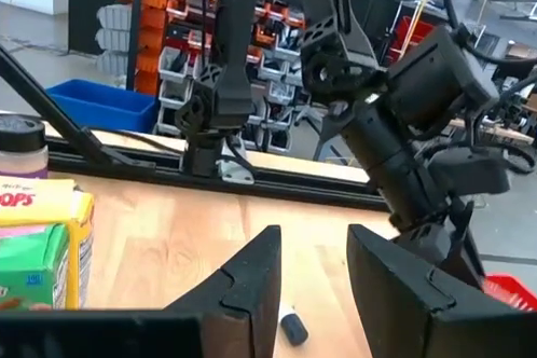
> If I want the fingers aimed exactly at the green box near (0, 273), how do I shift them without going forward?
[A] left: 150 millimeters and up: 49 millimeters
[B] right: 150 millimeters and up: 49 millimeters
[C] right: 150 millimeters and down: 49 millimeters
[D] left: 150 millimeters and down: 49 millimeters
[D] left: 150 millimeters and down: 49 millimeters
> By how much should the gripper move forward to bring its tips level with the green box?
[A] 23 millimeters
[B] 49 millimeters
[B] 49 millimeters
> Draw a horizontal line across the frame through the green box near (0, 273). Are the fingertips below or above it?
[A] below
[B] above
[B] above
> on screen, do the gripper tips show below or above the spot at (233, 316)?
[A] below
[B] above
[B] above
